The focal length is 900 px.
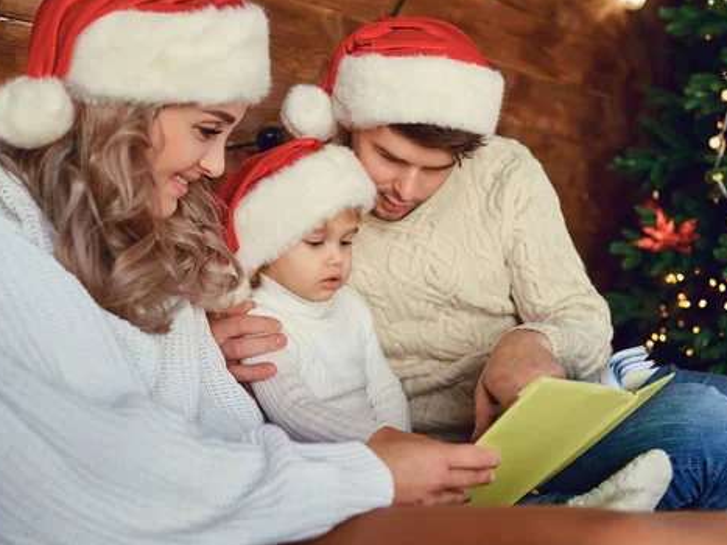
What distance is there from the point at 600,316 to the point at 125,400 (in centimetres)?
110

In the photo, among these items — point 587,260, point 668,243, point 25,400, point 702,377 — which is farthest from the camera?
point 587,260

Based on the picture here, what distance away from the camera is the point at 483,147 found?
2001 mm

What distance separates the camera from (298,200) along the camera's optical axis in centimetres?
163

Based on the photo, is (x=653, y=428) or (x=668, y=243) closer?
(x=653, y=428)

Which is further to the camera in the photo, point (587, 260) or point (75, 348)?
point (587, 260)

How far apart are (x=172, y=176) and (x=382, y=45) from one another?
1.95 ft

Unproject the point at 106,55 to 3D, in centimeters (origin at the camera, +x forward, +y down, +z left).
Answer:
(118, -29, 34)

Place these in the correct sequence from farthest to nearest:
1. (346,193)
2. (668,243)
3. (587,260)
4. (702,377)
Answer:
(587,260)
(668,243)
(702,377)
(346,193)

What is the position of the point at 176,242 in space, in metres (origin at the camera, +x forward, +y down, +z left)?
(1.43, -0.05, 0.30)

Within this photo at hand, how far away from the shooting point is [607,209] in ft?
12.1

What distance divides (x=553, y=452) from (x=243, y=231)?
68 centimetres

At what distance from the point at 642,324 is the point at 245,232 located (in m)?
1.92

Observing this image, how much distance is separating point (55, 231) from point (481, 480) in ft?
2.18

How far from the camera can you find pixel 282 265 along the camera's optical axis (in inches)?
66.1

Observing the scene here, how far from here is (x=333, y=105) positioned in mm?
1801

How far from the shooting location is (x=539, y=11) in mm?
3228

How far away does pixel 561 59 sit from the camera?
3.36 m

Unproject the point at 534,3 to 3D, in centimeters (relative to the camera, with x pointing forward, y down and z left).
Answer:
(320, -96, -61)

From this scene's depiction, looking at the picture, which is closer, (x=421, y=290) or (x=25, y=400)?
(x=25, y=400)

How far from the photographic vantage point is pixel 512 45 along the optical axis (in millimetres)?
3108

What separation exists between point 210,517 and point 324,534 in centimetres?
15

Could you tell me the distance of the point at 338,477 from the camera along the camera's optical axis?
1.11m
